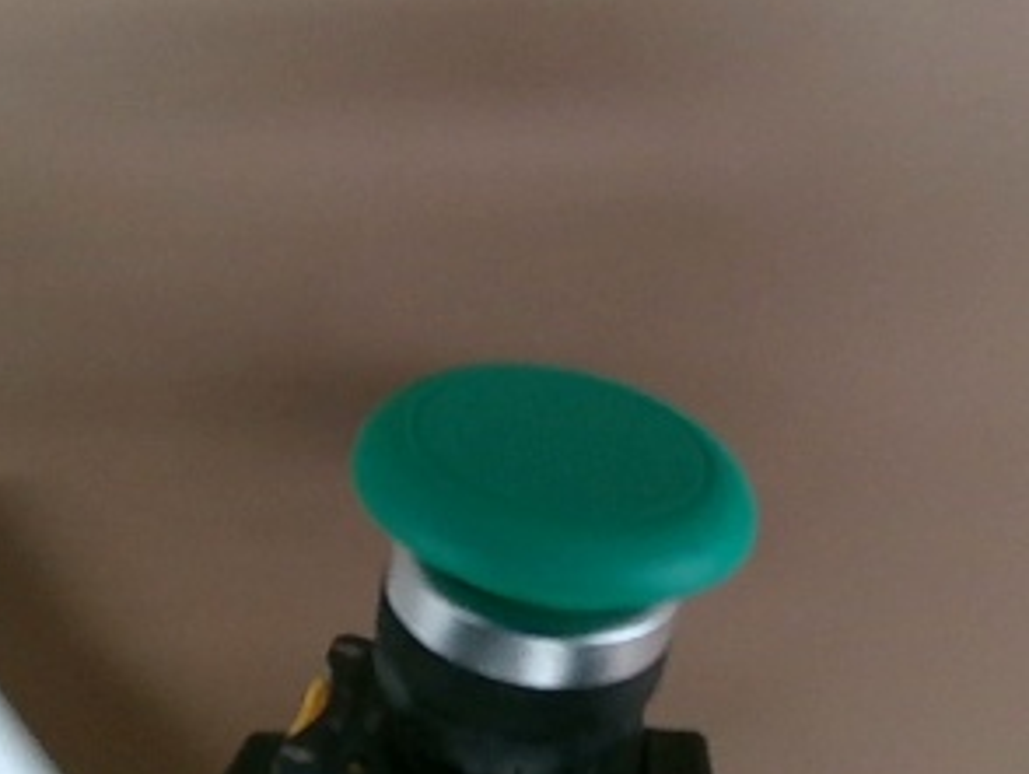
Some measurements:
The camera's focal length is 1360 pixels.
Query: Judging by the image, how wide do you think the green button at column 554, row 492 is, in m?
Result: 0.039 m
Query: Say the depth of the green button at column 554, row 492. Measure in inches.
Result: 5.3 in
